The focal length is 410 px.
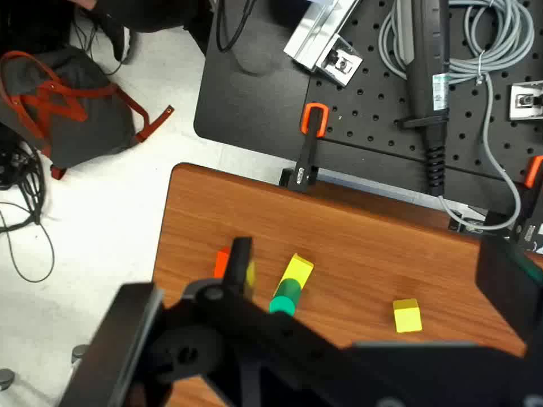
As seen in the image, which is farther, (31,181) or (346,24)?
(31,181)

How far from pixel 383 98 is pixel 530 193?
20.3 centimetres

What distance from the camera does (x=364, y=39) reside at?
1.595ft

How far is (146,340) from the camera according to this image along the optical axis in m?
0.097

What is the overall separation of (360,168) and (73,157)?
109.9cm

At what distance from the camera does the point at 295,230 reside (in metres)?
0.541

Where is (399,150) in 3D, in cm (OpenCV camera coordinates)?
(15.6, -6.5, 49.8)

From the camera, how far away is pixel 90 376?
3.37 inches

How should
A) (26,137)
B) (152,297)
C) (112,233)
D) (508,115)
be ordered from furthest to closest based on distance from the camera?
(112,233)
(26,137)
(508,115)
(152,297)

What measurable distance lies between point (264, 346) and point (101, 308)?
173.8cm

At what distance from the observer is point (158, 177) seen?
1492 millimetres

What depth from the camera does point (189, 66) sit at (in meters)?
1.391

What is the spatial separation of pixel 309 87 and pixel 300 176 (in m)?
0.112

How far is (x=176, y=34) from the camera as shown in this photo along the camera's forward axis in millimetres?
1382

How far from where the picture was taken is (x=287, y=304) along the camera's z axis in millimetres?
450

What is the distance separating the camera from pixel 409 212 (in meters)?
0.639

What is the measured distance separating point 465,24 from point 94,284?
1.571 meters

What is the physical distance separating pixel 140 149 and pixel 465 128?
48.42 inches

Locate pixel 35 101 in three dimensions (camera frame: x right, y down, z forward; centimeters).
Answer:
(-62.4, -27.1, 114.7)

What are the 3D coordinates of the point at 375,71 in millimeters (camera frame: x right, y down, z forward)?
(124, -158, 490)

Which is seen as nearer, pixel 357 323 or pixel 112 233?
pixel 357 323

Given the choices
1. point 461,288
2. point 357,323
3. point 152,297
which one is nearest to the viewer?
point 152,297

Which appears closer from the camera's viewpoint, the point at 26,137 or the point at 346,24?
the point at 346,24
